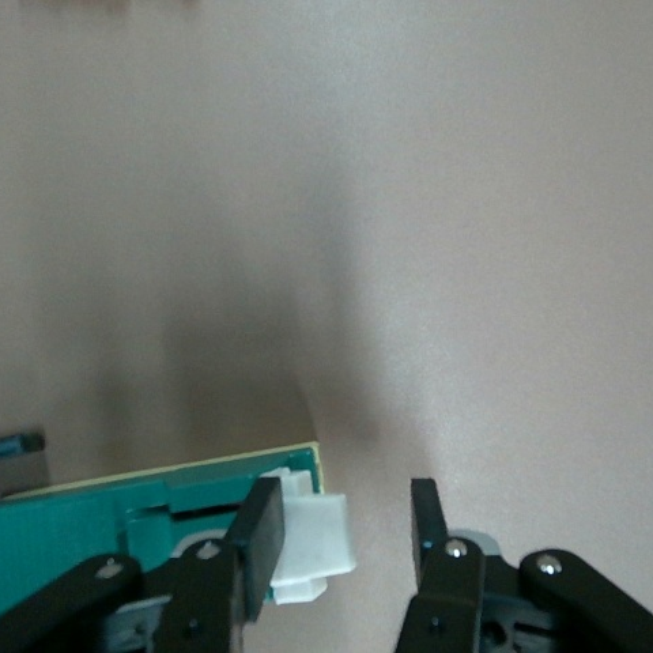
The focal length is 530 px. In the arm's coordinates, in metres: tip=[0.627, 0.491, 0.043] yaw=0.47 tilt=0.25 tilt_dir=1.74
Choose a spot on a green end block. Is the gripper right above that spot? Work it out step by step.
Green end block: at (26, 538)
Where the gripper would land: (344, 520)
Error right in the picture: about -0.106 m
Error up in the picture: about -0.008 m
Picture right, in the arm's axes = (cos(yaw), sin(yaw)) = (cos(0.47), sin(0.47)) = (0.892, 0.453)
Picture up, in the arm's axes = (-sin(yaw), cos(yaw)) = (-0.453, 0.892)
Move = error right * picture right + error up * picture up = -0.106 * (0.892, 0.453) + (-0.008) * (-0.453, 0.892) = (-0.091, -0.055) m
New position = tip + move = (0.627, 0.491) + (-0.091, -0.055) = (0.536, 0.436) m
Length of the move = sqrt((-0.091)^2 + (-0.055)^2) = 0.106 m
Lined up (within 0.02 m)? 0.106 >= 0.02, so no
